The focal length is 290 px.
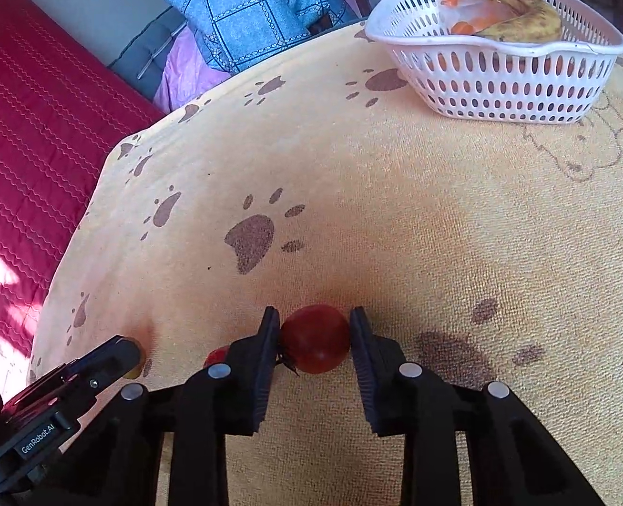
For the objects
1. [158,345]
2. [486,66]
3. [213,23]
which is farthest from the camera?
[213,23]

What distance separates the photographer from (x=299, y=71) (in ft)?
1.024

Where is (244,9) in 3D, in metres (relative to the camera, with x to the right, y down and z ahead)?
(-0.153, -0.548, 0.481)

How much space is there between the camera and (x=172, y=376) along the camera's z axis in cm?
16.3

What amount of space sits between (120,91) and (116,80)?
61 mm

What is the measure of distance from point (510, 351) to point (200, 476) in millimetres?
113

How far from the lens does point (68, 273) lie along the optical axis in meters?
0.322

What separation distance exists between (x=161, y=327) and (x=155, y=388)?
0.151 feet

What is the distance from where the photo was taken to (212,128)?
0.330 metres

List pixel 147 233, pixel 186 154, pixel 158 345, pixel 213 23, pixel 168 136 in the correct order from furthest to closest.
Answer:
pixel 213 23
pixel 168 136
pixel 186 154
pixel 147 233
pixel 158 345

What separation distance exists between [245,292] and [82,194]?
936mm

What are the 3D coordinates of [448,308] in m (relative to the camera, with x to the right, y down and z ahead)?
(0.059, 0.024, 0.115)

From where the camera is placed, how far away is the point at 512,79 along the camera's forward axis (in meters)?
0.102

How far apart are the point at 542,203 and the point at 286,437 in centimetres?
16.8

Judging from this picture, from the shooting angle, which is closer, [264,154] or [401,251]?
[401,251]

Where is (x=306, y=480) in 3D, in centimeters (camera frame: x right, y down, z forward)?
(-0.2, 10.1, 10.1)

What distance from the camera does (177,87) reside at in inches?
43.92

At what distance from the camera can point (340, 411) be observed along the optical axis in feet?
0.372

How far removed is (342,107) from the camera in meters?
0.228

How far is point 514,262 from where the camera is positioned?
10.9 cm

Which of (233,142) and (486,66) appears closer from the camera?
(486,66)

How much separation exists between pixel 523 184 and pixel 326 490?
17.6cm

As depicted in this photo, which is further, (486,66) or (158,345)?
(158,345)
